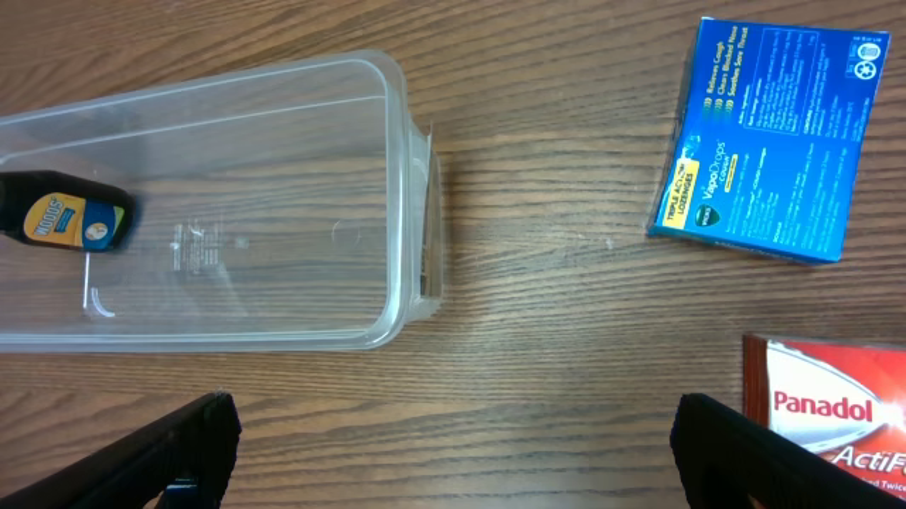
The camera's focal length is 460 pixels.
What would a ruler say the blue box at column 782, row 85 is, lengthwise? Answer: 11.3 cm.
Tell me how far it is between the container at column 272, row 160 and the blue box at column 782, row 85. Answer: 30.9 cm.
